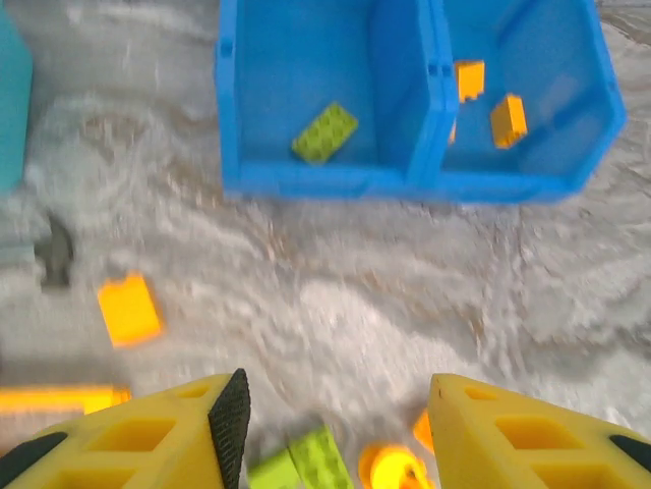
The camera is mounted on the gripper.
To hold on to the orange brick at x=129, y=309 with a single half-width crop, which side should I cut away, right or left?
right
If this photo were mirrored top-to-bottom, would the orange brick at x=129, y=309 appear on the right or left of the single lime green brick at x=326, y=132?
left
